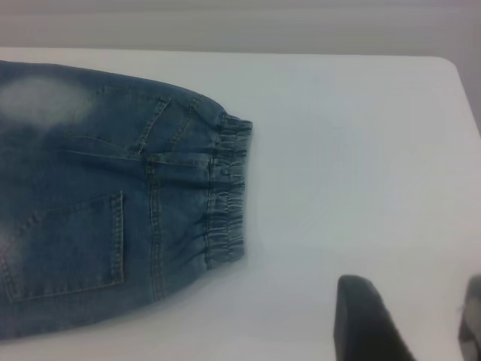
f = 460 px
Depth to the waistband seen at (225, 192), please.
approx. 53.5 cm
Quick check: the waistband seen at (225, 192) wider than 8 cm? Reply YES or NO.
NO
